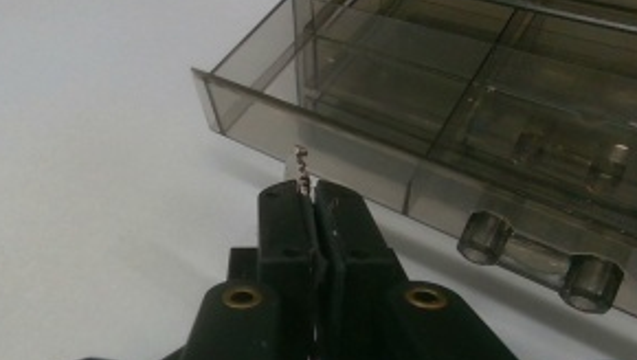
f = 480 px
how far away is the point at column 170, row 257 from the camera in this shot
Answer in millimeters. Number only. 222
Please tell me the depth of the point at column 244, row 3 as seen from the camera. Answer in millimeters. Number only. 360
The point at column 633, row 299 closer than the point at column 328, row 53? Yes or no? Yes.
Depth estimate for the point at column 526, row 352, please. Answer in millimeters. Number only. 194
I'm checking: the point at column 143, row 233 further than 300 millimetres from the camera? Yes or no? No.
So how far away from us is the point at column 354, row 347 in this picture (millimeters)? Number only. 81
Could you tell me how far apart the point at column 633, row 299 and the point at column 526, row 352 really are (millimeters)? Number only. 79
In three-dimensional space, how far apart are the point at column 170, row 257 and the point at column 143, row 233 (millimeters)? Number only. 22
